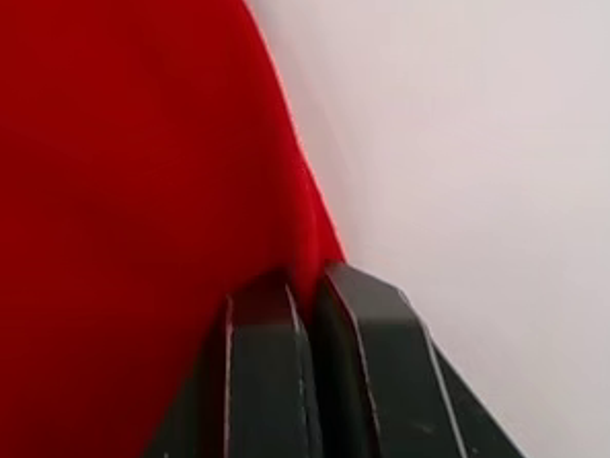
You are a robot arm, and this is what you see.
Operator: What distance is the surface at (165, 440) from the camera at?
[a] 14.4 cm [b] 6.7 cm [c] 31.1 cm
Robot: b
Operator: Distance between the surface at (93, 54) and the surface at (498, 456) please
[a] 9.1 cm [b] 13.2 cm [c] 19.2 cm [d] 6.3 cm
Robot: d
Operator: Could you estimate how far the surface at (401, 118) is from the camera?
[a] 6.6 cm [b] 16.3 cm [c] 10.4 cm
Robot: c
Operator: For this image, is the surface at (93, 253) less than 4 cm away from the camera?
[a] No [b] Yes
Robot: a
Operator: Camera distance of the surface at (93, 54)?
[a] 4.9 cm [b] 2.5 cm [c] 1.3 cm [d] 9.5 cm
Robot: d
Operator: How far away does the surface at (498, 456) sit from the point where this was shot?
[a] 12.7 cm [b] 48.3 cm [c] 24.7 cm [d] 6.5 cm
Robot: d
